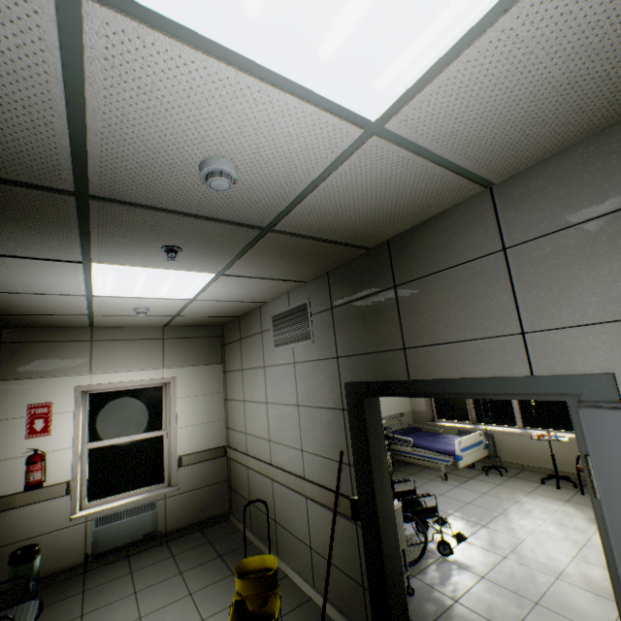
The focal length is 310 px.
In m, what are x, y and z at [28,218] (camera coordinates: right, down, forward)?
(-1.52, -0.49, 1.68)

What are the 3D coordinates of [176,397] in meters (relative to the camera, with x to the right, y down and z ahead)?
(-2.24, 1.45, 5.18)

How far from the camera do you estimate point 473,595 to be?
3.06 m

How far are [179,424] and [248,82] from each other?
526cm

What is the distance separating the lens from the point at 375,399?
2793 millimetres

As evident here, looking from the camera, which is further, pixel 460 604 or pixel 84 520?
pixel 84 520

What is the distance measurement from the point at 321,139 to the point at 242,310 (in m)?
3.49

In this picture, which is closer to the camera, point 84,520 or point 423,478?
point 84,520

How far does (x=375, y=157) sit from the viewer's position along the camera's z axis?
147 centimetres

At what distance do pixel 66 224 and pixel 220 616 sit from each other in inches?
151

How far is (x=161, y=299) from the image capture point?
3.54 meters

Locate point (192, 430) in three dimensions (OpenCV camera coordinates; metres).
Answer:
(-1.99, 2.02, 5.23)

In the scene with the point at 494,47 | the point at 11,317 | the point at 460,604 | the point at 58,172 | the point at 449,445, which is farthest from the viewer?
the point at 449,445

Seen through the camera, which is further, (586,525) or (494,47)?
(586,525)

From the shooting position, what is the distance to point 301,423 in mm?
3521

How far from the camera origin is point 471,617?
2.81m

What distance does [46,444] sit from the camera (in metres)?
4.19

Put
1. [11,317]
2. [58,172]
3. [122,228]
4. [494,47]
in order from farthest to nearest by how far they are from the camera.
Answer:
1. [11,317]
2. [122,228]
3. [58,172]
4. [494,47]

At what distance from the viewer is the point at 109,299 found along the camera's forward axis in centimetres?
333

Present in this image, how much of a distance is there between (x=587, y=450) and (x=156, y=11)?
2.23m

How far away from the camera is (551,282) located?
1601 mm

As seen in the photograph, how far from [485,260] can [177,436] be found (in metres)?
5.11

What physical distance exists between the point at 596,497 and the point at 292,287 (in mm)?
2894
